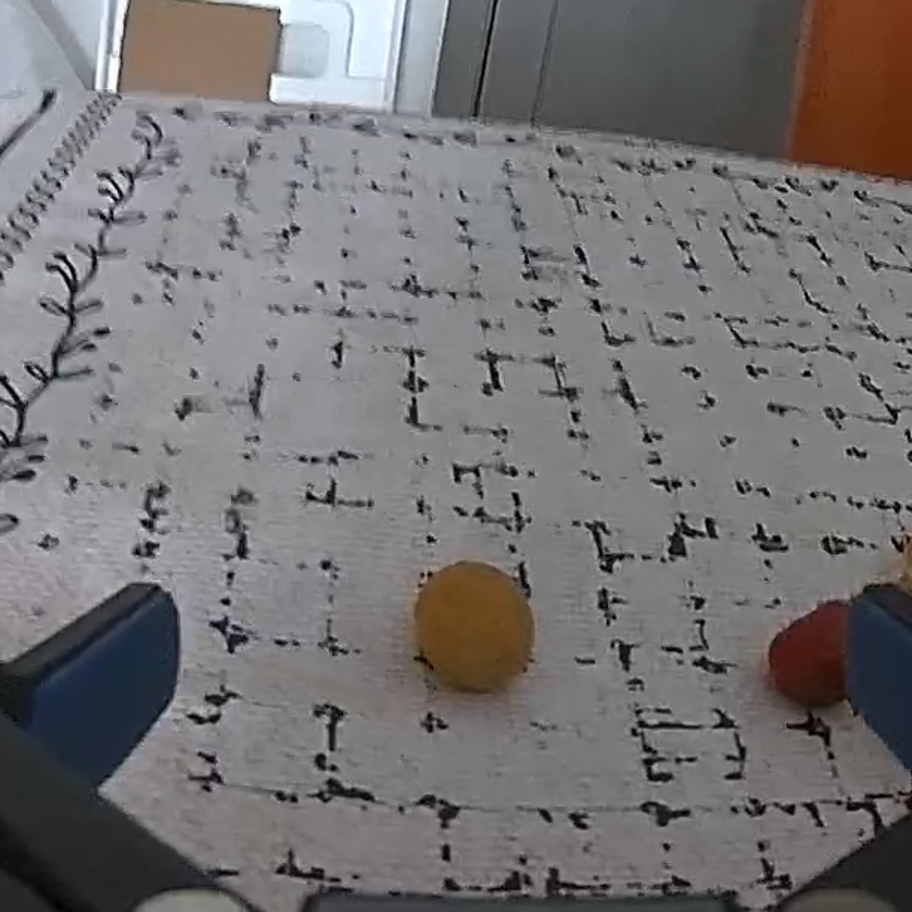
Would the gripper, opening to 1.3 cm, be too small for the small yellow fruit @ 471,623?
yep
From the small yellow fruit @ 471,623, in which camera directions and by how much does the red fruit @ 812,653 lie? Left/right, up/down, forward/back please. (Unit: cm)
7.6 cm right; 1.2 cm down; 1.2 cm forward
